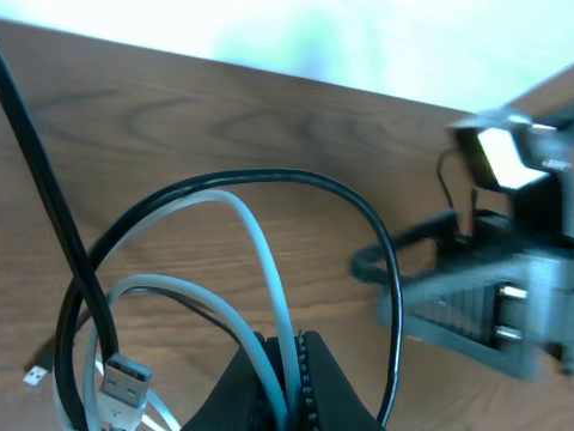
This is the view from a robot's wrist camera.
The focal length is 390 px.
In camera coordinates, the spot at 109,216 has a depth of 369 millimeters.
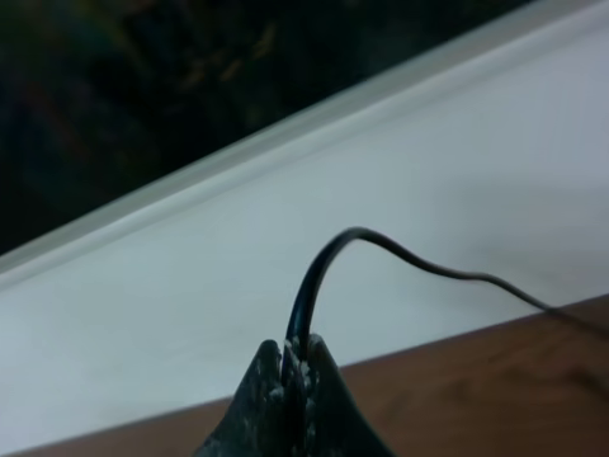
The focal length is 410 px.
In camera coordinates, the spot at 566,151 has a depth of 429 millimeters.
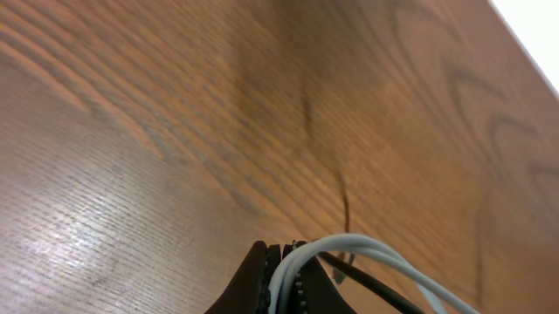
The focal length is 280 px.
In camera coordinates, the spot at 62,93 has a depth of 203 millimeters.
